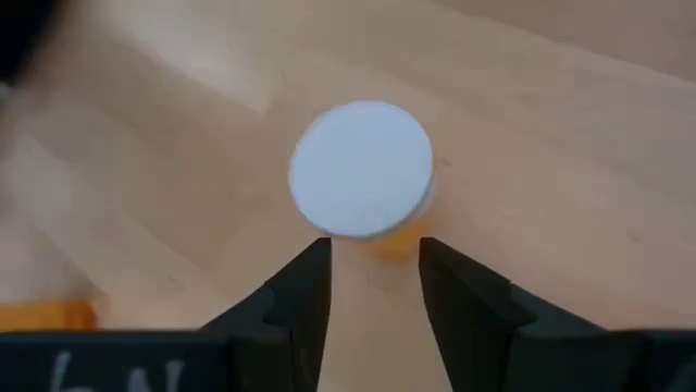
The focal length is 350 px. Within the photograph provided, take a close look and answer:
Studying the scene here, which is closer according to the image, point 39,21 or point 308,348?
point 308,348

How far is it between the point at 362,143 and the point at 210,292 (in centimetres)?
13.2

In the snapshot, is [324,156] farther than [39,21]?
No

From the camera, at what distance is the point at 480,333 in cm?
6.7

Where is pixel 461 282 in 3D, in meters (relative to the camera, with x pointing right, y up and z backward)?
(0.024, -0.018, -0.075)

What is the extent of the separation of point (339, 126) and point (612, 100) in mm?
121

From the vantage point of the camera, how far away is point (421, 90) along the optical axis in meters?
0.174

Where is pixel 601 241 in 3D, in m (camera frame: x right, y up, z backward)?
(0.100, -0.017, -0.139)

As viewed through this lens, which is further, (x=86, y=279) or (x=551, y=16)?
(x=86, y=279)

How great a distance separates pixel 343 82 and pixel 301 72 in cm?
2.7

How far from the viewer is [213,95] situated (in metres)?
0.216

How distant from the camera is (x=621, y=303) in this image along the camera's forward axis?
13.3 cm

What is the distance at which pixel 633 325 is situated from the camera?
13.1 centimetres

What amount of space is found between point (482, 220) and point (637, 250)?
0.058m

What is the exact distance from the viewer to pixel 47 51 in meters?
0.281

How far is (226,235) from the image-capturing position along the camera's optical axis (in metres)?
0.193

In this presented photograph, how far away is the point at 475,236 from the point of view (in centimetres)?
15.3

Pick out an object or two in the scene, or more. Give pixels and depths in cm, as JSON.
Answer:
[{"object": "orange medicine bottle", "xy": [362, 170], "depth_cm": 10.5}]
